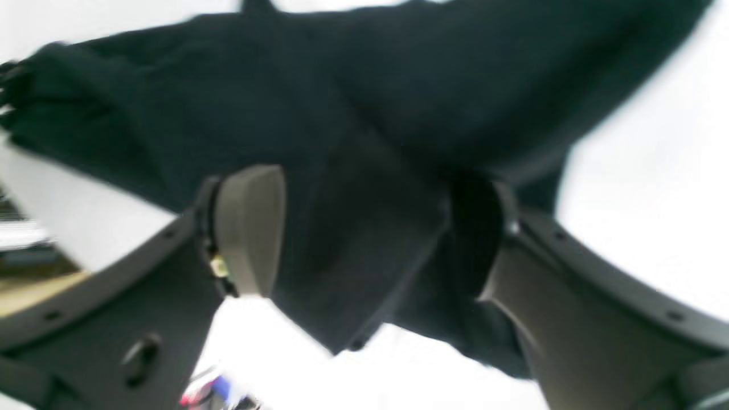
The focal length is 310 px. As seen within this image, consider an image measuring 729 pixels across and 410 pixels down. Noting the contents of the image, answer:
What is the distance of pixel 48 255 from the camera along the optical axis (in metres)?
0.855
